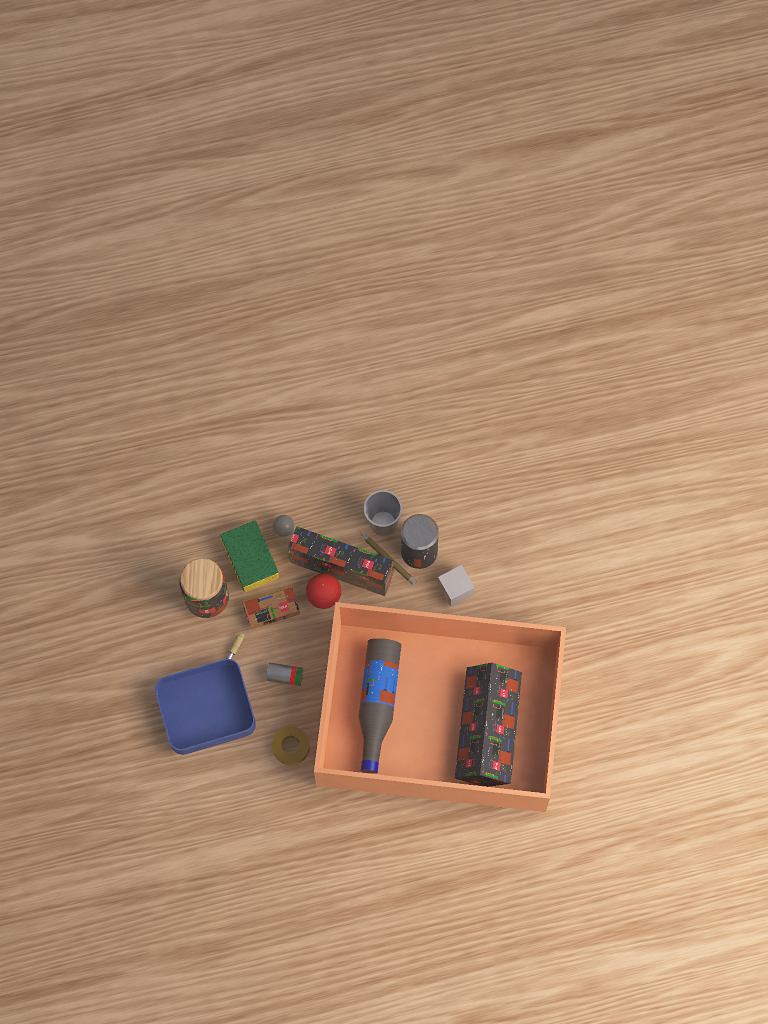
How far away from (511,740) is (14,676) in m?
0.88

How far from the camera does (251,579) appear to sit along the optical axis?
4080 millimetres

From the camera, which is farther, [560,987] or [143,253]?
[143,253]

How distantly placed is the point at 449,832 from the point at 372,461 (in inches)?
27.28

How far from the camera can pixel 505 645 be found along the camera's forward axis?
4.08m

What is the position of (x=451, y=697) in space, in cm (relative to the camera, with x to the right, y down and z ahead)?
(11.9, 32.6, 404.7)

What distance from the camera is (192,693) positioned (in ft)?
13.30

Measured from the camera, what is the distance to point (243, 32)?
4470mm

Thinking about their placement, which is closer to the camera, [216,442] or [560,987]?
[560,987]

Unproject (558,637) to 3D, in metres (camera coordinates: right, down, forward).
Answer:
(0.303, 0.218, 4.002)

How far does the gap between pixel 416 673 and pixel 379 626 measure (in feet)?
0.35

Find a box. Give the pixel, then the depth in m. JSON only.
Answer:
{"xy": [340, 561], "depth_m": 4.035}

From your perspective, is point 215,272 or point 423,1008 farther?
point 215,272

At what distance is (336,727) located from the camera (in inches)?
158.75

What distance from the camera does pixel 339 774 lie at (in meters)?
3.89

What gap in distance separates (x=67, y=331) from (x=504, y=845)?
1.25 metres

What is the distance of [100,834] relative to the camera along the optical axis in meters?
3.98

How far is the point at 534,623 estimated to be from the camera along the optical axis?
409.2 centimetres
